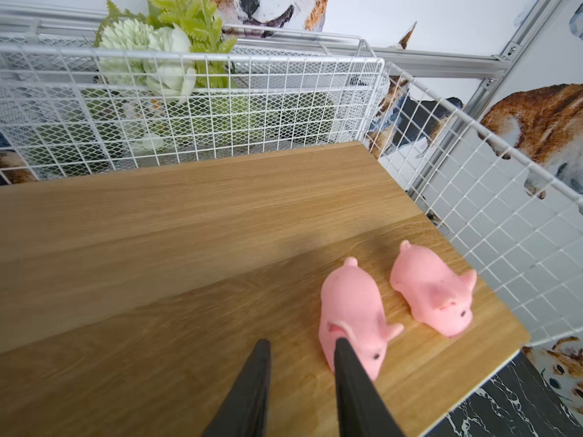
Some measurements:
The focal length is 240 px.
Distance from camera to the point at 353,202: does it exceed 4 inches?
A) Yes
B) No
A

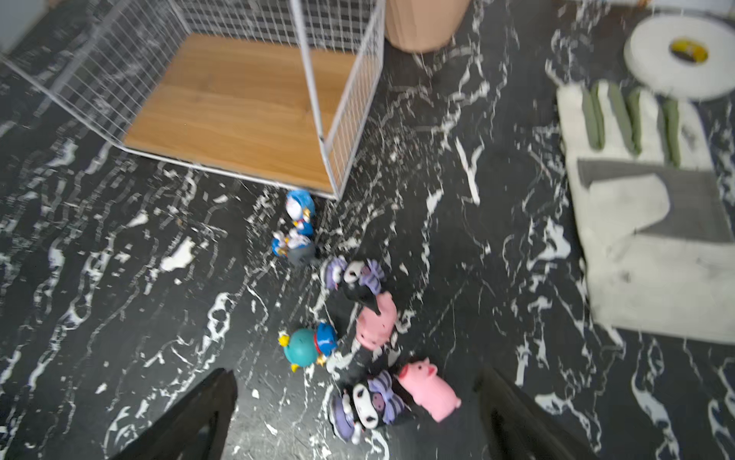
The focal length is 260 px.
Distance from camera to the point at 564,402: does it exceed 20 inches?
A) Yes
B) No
B

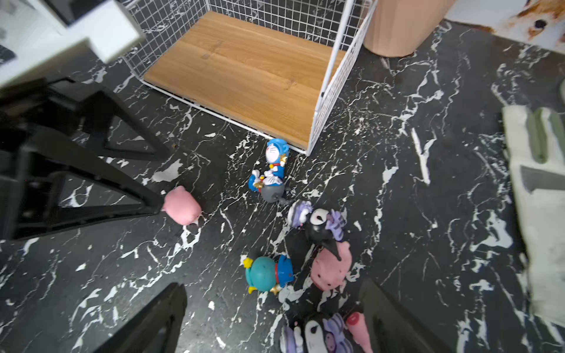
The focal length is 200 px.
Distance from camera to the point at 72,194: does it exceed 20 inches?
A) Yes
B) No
B

